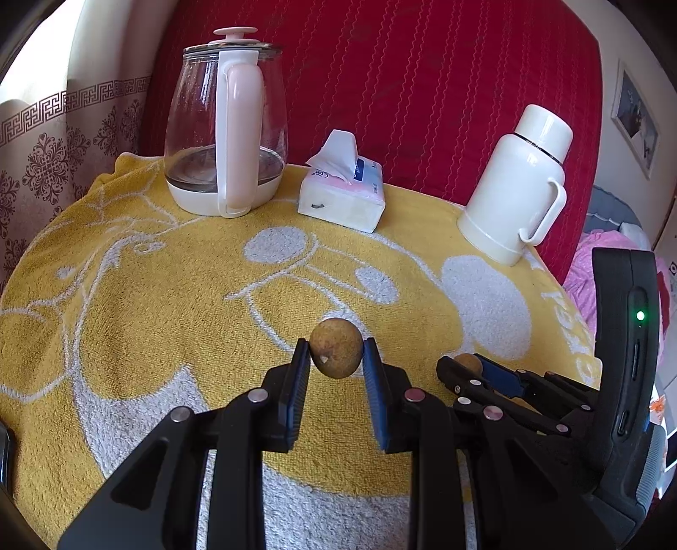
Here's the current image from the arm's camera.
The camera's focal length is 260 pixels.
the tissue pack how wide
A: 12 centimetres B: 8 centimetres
B
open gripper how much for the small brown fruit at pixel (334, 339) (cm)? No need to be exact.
2 centimetres
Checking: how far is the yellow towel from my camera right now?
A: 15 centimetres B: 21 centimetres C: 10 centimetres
A
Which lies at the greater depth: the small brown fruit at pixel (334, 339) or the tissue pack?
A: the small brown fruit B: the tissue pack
B
